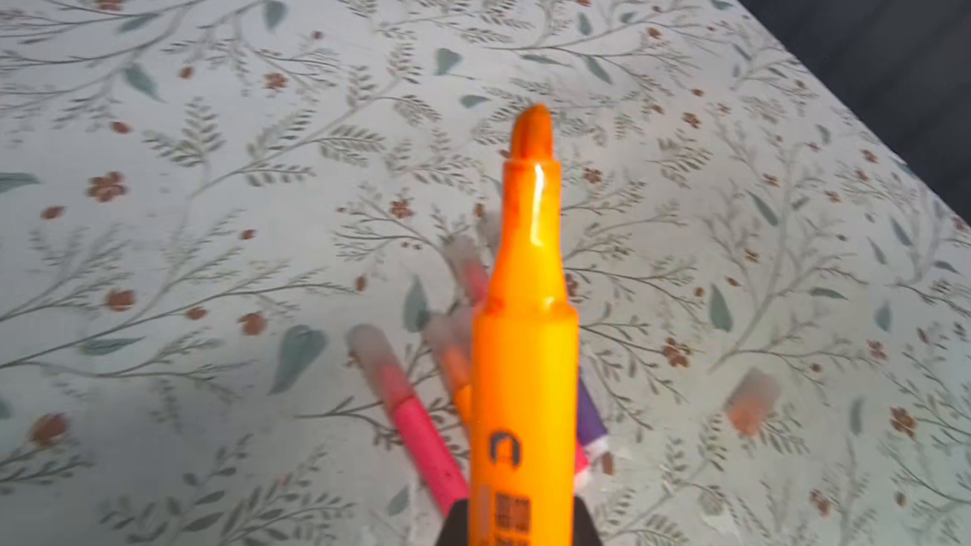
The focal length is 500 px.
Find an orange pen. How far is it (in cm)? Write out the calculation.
Location: (525, 320)
Edge pixels: (474, 394), (576, 397)
Size in the image = sqrt((576 - 474)**2 + (397 - 394)**2) = 102 px
Real size ~ 1.4 cm
Depth = focal length * real size / size in the image = 500 * 1.4 / 102 = 6.9 cm
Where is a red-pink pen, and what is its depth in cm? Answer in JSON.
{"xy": [437, 465], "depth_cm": 21.5}
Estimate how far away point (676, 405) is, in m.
0.279
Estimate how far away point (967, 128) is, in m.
0.490
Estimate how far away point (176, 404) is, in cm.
20.9
